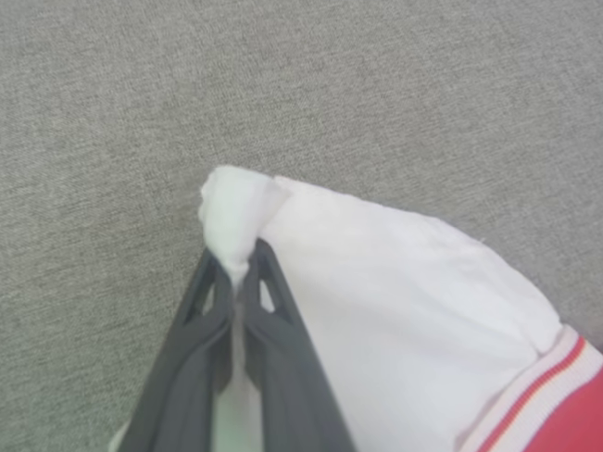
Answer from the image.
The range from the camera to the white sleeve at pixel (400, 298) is 147 millimeters.
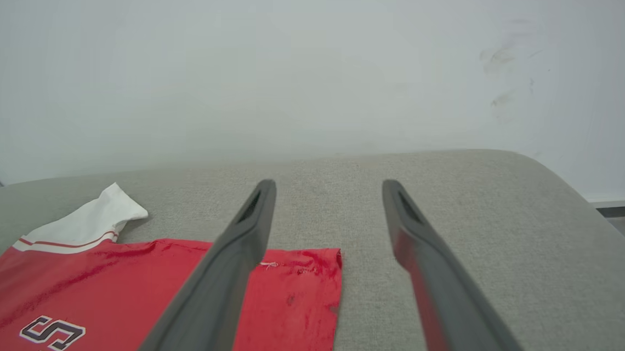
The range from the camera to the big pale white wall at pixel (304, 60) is 525 millimeters.
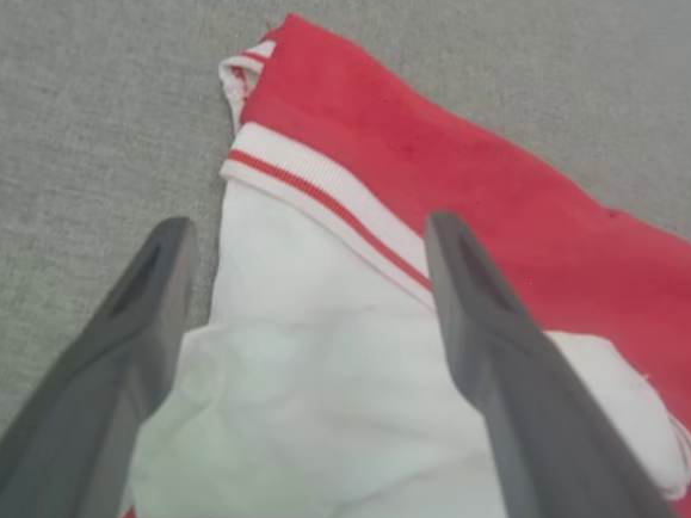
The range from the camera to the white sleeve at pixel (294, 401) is 143 millimeters.
